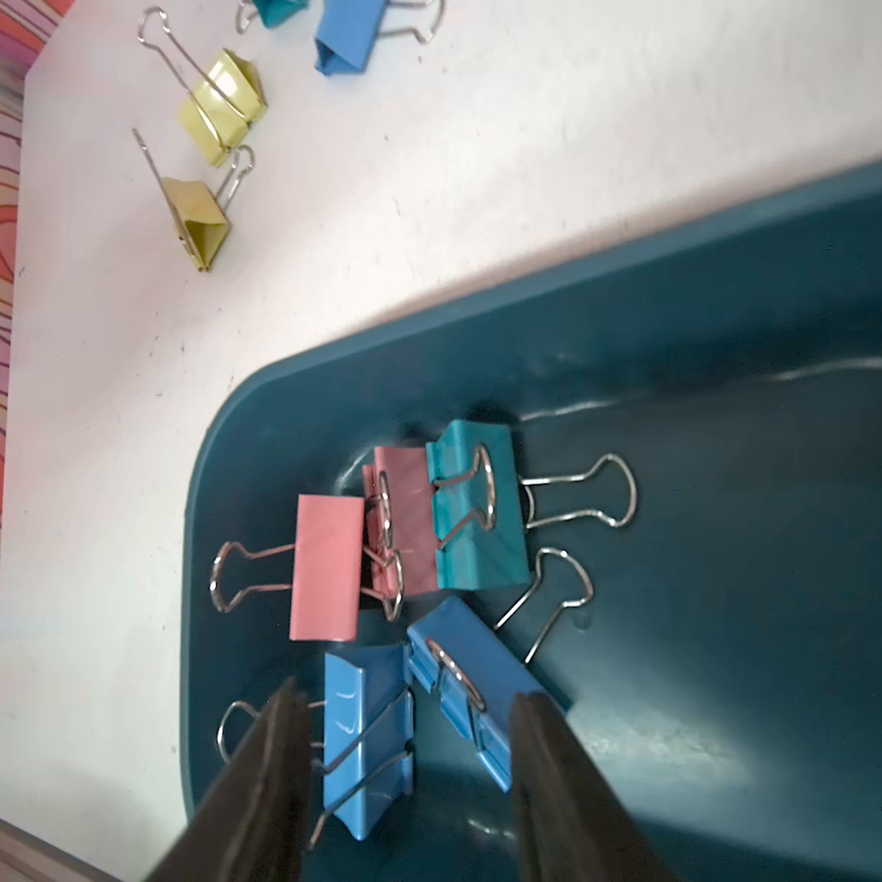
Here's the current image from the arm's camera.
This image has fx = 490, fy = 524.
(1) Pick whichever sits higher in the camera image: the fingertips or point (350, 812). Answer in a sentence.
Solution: The fingertips are higher in the camera image.
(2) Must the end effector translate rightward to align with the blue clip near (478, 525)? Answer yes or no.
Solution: Yes.
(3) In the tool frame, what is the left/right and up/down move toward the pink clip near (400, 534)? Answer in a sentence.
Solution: Move the gripper 0.8 centimetres to the left and 2.1 centimetres down.
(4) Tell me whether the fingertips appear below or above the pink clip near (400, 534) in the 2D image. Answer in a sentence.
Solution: The fingertips appear below the pink clip near (400, 534) in the 2D image.
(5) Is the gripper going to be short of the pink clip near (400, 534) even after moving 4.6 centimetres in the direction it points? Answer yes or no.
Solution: Yes.
